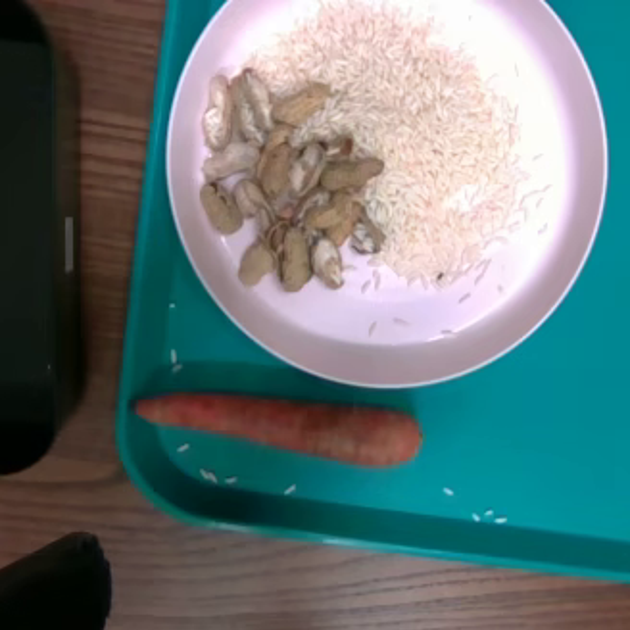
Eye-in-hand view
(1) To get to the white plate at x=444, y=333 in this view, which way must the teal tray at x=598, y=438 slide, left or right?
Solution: Left
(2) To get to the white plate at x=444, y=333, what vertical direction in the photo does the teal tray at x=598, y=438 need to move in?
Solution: Up
